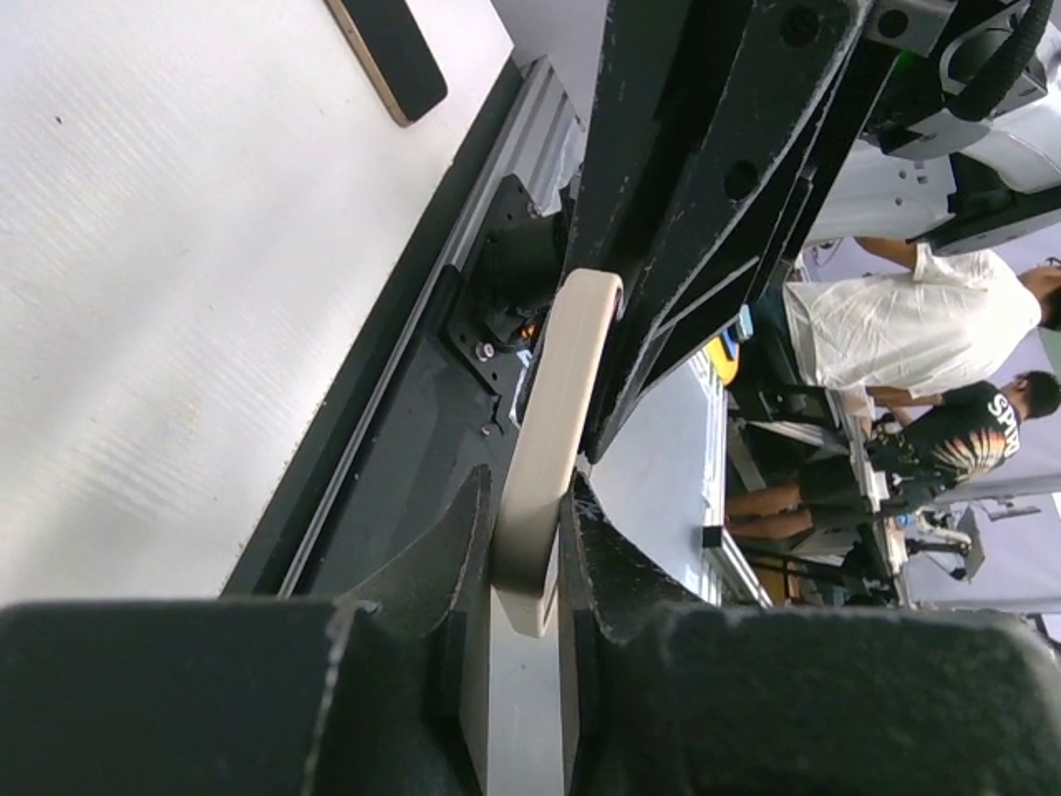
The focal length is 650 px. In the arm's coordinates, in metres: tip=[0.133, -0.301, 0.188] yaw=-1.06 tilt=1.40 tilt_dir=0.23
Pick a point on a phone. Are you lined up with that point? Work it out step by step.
Phone: at (382, 29)
Going straight down, the gripper lands at: (111, 545)
Gap right in the picture ≈ 0.087 m
Gap up in the picture ≈ 0.346 m
Picture right, in the arm's axes = (cos(yaw), sin(yaw)) = (cos(-1.06), sin(-1.06)) = (0.489, -0.872)
Picture up, in the arm's axes = (-sin(yaw), cos(yaw)) = (0.872, 0.489)
Move = gap right · picture right + gap up · picture up = 0.087 · (0.489, -0.872) + 0.346 · (0.872, 0.489) = (0.344, 0.093) m
New position = tip + move = (0.133, -0.301) + (0.344, 0.093) = (0.477, -0.208) m
Length of the move = √(0.344² + 0.093²) = 0.356 m
Lined up (within 0.02 m)? 0.356 ≥ 0.02, so no
